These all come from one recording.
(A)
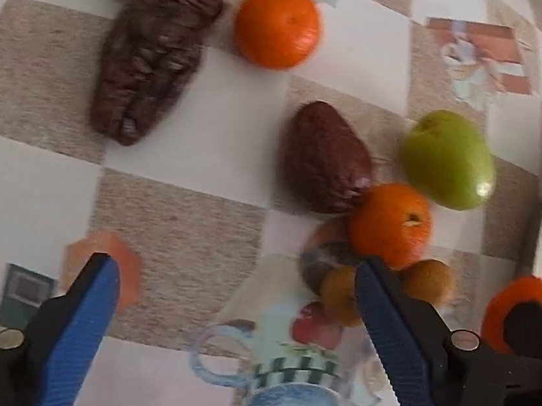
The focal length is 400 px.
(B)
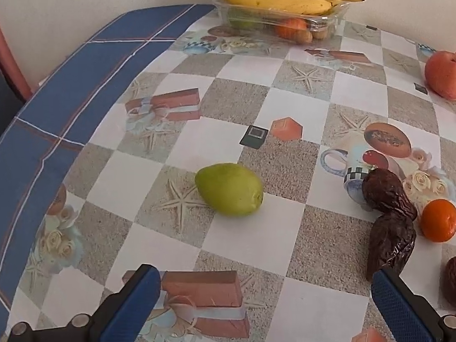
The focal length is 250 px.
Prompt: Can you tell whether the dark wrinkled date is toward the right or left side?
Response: right

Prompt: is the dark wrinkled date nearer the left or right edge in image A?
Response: left

